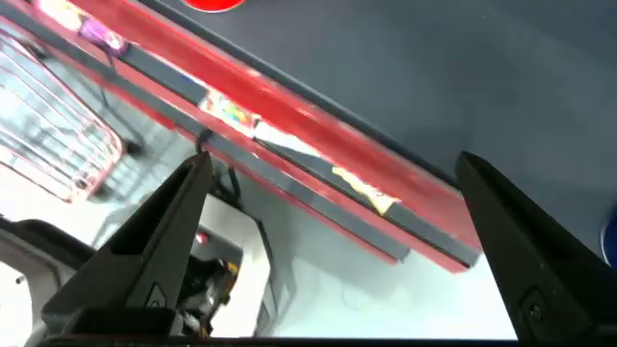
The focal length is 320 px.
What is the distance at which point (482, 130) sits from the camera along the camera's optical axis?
0.713 ft

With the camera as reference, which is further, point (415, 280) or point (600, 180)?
point (415, 280)

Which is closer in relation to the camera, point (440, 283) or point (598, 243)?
point (598, 243)

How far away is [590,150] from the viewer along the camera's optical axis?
0.714ft

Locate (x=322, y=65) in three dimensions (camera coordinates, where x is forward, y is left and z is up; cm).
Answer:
(22.2, -1.0, 7.6)

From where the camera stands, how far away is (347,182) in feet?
2.06

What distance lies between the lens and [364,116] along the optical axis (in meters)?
0.22

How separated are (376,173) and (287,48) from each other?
109 millimetres

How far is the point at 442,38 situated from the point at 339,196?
0.45m

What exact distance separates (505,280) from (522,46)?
0.688ft

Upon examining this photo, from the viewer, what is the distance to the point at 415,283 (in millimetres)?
1075

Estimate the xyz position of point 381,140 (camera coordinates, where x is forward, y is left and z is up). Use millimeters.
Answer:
(215, -50, 23)

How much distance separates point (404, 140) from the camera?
21.4cm

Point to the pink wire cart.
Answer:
[53, 144]

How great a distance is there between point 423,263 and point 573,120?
931 millimetres

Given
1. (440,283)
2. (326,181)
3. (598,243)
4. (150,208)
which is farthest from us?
(440,283)

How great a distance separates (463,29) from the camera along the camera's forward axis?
0.23 meters

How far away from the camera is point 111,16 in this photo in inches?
10.16
